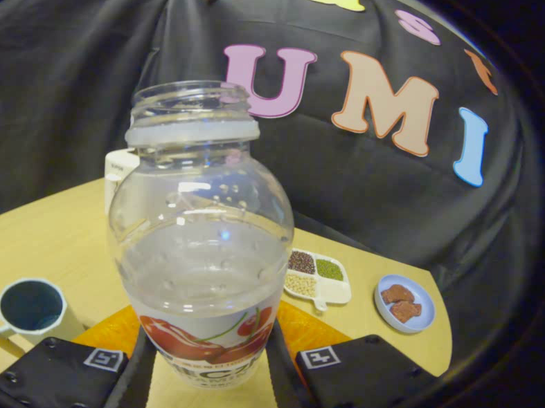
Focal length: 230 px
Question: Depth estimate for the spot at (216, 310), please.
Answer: 64mm

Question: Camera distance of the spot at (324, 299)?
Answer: 363mm

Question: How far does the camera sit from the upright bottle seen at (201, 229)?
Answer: 62mm

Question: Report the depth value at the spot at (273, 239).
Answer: 75mm

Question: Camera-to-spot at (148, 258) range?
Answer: 60mm

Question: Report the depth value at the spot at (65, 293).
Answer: 208mm

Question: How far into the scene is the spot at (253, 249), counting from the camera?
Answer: 70mm

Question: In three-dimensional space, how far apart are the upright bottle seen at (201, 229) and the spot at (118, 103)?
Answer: 1023mm

